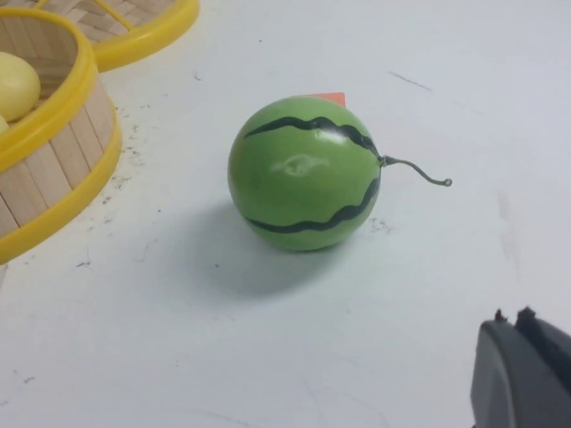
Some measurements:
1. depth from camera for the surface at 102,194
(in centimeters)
35.7 cm
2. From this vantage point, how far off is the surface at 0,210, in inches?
12.0 in
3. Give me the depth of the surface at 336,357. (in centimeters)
25.3 cm
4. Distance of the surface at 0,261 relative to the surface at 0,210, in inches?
1.2 in
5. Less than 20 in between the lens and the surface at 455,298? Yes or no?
yes
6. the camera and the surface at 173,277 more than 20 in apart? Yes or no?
no
